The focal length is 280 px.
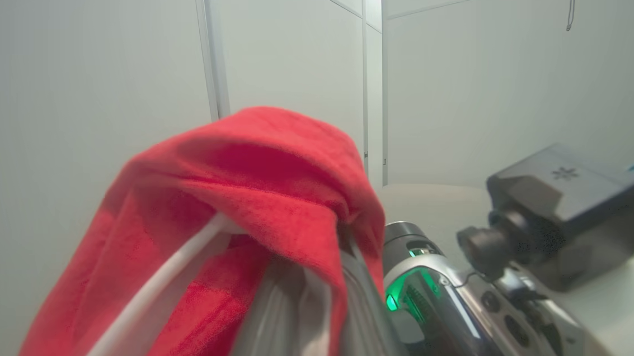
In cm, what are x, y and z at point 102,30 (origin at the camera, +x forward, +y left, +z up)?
(54.4, 44.0, 30.3)

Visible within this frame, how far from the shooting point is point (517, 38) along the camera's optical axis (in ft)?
3.342

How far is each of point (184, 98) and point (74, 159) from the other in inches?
11.41

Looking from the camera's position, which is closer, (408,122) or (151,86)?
(151,86)

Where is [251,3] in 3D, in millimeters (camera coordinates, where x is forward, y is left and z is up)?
(850, 206, 551)

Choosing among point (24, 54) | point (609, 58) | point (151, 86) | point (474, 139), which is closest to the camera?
point (24, 54)

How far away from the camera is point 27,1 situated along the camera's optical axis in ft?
1.432

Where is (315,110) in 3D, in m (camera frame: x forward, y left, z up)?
(1.230, 0.006, 0.303)

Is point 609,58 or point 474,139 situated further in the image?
point 474,139

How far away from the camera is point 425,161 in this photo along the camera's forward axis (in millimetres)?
1372

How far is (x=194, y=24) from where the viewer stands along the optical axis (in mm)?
716

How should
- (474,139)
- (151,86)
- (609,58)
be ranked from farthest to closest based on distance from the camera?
(474,139)
(609,58)
(151,86)

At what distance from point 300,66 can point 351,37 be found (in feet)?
1.626

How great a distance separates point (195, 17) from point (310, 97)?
563 mm

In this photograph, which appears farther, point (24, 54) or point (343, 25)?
point (343, 25)

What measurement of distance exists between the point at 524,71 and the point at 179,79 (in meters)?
1.224

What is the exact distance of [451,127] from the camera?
1256 mm

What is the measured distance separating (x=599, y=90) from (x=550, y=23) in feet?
0.984

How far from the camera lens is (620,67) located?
86.5cm

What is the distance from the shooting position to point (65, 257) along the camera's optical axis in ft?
1.751

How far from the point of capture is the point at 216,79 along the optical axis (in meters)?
0.802

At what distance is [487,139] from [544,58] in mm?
361

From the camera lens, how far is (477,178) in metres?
1.261
